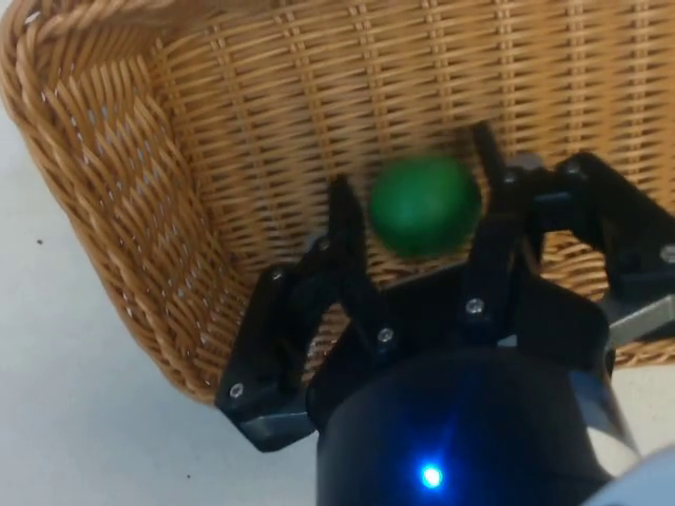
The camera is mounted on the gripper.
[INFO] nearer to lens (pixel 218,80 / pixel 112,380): pixel 218,80
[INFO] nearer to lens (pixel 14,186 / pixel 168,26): pixel 168,26
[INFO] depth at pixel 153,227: 25.7 centimeters
